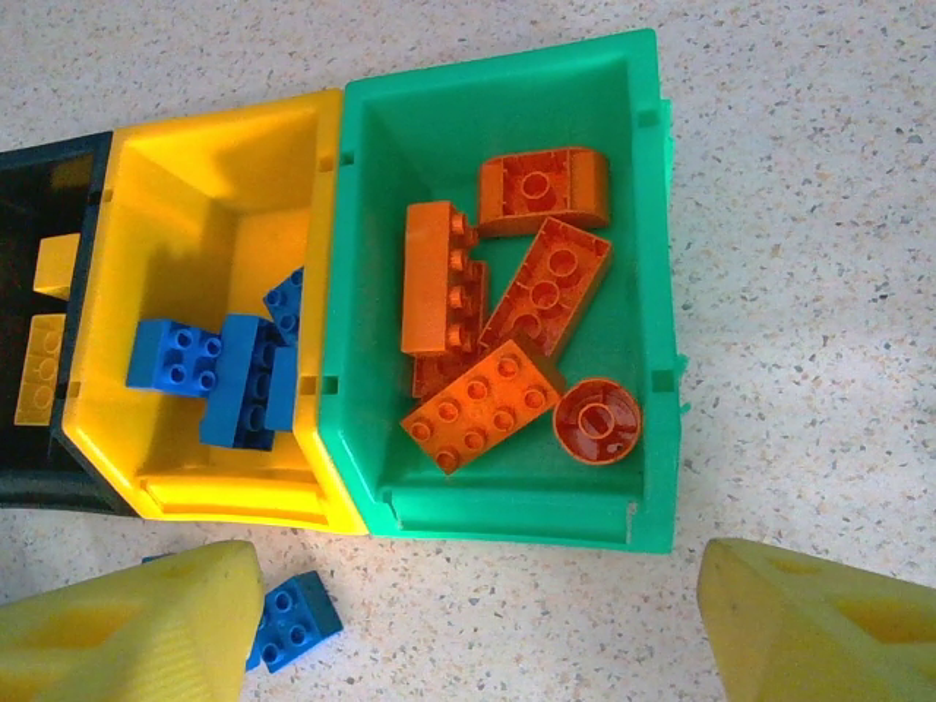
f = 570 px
[request] A mislabeled point sits on the orange brick located at (512, 386) although it was supposed to mark the blue lego located at (173, 359). Is the mistake an offset to the right or left?
[reply] Right
[request] Would sliding the orange brick located at (512, 386) a little leftward in the image bring it nearer to the blue lego located at (173, 359)?
[reply] Yes
[request] Would the NumPy slice img[:, :img.shape[1] // 2] include the adjoining yellow bin located at (220, 201)?
[reply] Yes
